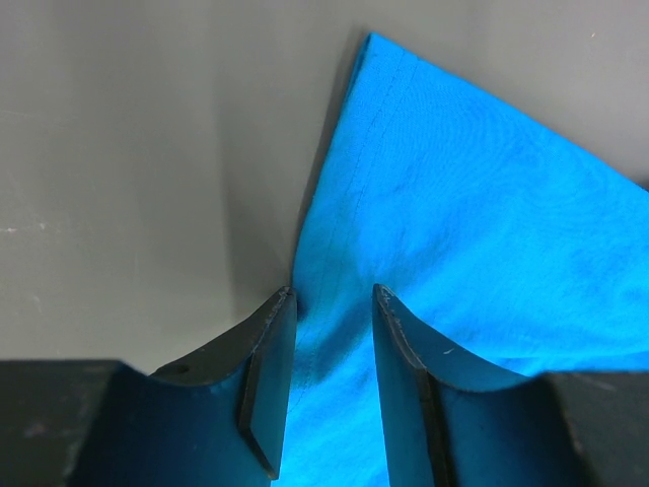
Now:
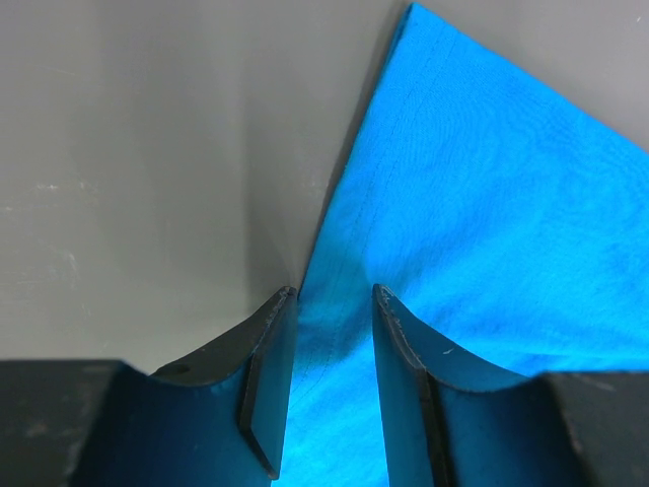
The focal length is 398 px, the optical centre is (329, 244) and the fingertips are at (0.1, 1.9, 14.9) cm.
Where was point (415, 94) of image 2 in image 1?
[379, 121]
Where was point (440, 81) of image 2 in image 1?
[403, 107]
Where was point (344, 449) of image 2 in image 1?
[327, 463]
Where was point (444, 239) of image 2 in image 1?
[417, 257]
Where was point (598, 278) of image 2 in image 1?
[565, 282]
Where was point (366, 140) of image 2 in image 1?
[332, 170]
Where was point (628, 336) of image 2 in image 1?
[595, 334]
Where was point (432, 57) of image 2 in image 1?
[394, 85]
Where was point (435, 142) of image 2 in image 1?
[403, 164]
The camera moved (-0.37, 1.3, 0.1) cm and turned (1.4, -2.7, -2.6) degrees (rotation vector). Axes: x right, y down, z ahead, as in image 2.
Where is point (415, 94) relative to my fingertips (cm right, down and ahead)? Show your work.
Match in image 1: (379, 121)
Lens distortion: small
Without the rotation = (379, 121) rotated by (-1.4, 2.7, 2.6) degrees = (403, 134)
Parallax in y = 134 - 94 = 40 px
Pixels from centre = 134 - 244 = -110 px
Depth = (focal length × move down - pixels from centre × move ahead) / parallax = (398 × 1.3 - (-110) × 0.1) / 40 = (517.4 - (-11)) / 40 = 528.4 / 40 = 13.2 cm
Right of the camera = (x - centre x) × depth / focal length = (415 - 329) × 13.2 / 398 = 2.9 cm
Down from the camera = (y - centre y) × depth / focal length = (94 - 244) × 13.2 / 398 = -5.0 cm
From the fingertips = (right, down, depth) - fingertips = (2.9, -5.0, 13.2) - (0.1, 1.9, 14.9) = (2.8, -6.9, -1.7) cm
Would the fingertips close on that exact spot? no
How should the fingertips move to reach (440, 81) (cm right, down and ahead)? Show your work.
Match in image 1: (403, 107)
Lens distortion: small
Without the rotation = (403, 107) rotated by (-1.4, 2.7, 2.6) degrees = (428, 120)
Parallax in y = 120 - 81 = 39 px
Pixels from centre = 120 - 244 = -124 px
Depth = (focal length × move down - pixels from centre × move ahead) / parallax = (398 × 1.3 - (-124) × 0.1) / 39 = (517.4 - (-12.4)) / 39 = 529.8 / 39 = 13.6 cm
Right of the camera = (x - centre x) × depth / focal length = (440 - 329) × 13.6 / 398 = 3.8 cm
Down from the camera = (y - centre y) × depth / focal length = (81 - 244) × 13.6 / 398 = -5.6 cm
From the fingertips = (right, down, depth) - fingertips = (3.8, -5.6, 13.6) - (0.1, 1.9, 14.9) = (3.7, -7.5, -1.3) cm
Would the fingertips close on that exact spot? no
